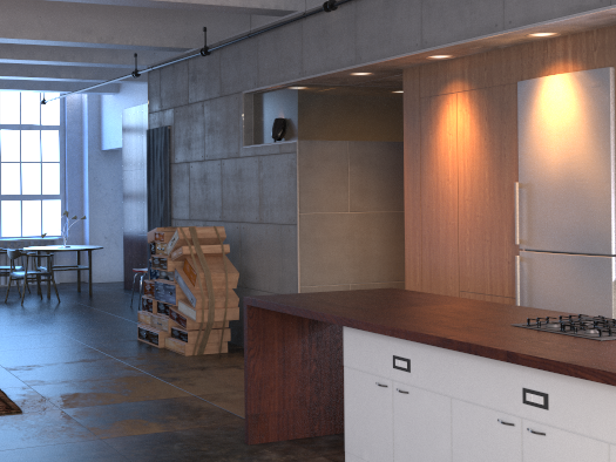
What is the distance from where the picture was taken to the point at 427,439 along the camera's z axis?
203 inches

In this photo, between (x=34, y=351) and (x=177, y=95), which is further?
(x=177, y=95)

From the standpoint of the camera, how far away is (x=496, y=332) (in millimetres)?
4960

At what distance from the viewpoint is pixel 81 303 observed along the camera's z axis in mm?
15823

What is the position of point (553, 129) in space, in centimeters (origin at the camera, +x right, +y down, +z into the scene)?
(172, -71, 731)

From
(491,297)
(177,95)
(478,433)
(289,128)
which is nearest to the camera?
(478,433)

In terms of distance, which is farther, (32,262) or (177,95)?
(32,262)

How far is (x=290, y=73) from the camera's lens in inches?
393

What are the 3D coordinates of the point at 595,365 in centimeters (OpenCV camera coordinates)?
(109, 51, 401)

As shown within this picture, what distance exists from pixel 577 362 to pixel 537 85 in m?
3.77

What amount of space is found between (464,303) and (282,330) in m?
1.28

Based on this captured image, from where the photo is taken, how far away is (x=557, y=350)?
14.4 ft

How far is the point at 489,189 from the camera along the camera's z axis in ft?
26.5

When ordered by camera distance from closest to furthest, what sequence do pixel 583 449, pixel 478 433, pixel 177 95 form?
1. pixel 583 449
2. pixel 478 433
3. pixel 177 95

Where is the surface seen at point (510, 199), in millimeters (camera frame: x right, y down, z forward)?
(1524, -236, 7858)

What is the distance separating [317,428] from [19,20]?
7.03m

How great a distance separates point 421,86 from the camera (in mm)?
8862

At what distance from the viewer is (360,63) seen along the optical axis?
8805mm

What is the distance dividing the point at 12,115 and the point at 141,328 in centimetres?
901

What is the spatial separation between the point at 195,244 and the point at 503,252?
12.2 ft

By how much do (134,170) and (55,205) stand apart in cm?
281

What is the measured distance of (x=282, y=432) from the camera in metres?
6.90
